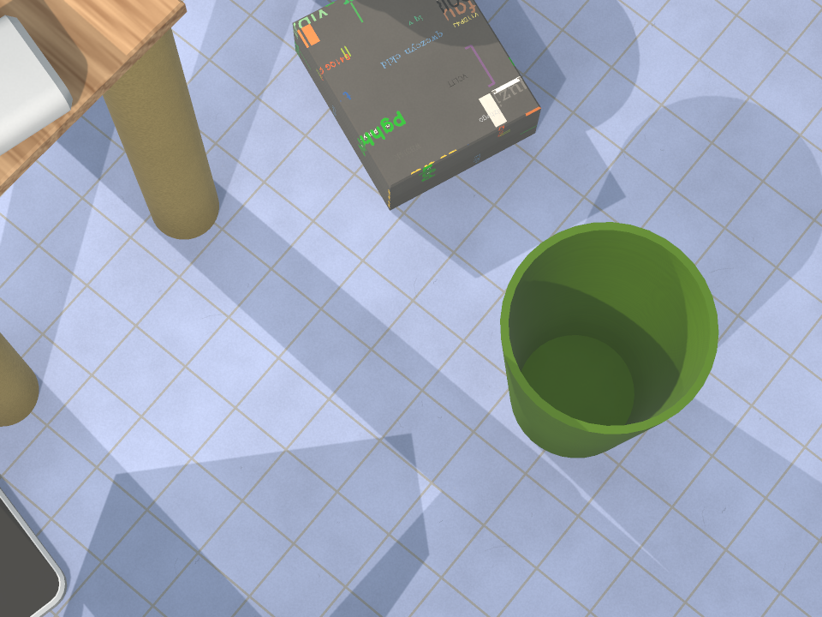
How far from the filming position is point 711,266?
0.747 meters

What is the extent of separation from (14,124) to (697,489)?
0.335 meters

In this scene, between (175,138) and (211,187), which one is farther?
(211,187)

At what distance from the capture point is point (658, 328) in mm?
680

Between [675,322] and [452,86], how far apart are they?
0.146 m

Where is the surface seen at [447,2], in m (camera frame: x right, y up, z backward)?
(0.015, 0.129, -0.742)

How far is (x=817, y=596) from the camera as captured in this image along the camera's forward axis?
0.712 meters

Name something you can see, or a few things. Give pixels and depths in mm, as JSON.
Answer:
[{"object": "cup", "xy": [604, 337], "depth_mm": 728}]

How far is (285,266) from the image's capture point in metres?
0.744

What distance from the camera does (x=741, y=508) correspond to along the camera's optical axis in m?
0.720

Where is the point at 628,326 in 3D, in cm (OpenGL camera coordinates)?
(8.7, -0.7, -70.5)

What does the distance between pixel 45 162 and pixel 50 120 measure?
22.8 centimetres

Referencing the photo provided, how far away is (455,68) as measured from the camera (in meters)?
0.735

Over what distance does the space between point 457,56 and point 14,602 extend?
28.6 cm

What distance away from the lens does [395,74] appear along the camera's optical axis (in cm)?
73.4

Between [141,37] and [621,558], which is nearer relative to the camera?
[141,37]

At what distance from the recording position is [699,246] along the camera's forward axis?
0.749 meters

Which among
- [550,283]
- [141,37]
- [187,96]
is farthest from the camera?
[550,283]
